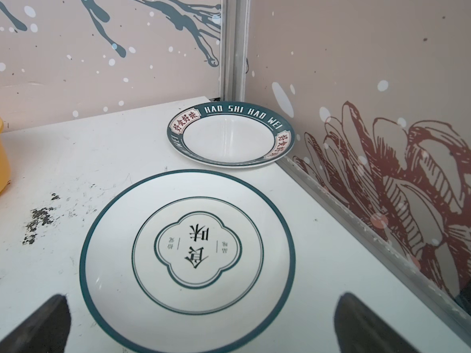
### Is the green-rimmed plate at (230, 135) less than 20 cm from where the fingers end?
No.

### Could you work out how far sideways the hand has to go to line up with the thin-ringed plate at (185, 261)? In centimeters, please.
Left: 1.3 cm.

### Would a 8 cm advance of the TCP along its approach vector fall short of the thin-ringed plate at (185, 261)?
Yes.

